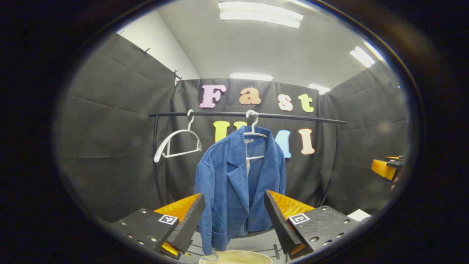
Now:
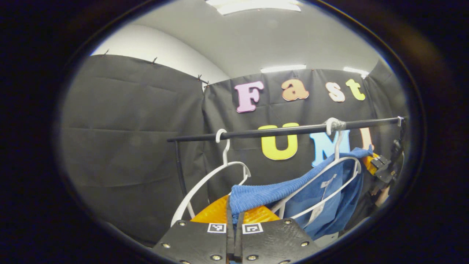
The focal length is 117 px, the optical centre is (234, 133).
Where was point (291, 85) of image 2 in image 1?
[248, 92]
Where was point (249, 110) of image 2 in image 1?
[209, 107]
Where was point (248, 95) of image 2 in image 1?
[212, 95]
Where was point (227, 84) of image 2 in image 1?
[197, 82]
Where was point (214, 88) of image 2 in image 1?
[185, 84]
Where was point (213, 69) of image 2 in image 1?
[190, 68]
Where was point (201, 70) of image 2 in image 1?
[179, 67]
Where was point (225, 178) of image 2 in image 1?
[181, 161]
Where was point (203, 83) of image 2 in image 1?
[177, 78]
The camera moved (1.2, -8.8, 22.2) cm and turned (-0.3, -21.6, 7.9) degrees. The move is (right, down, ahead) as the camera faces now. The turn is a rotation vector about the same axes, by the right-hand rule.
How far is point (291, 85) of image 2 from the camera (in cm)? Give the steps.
Match in image 1: (248, 92)
Lens distortion: too large to triangulate
Depth ≈ 89.3 cm
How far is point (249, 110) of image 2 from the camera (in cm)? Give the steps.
Match in image 1: (209, 107)
Lens distortion: too large to triangulate
Depth ≈ 102.1 cm
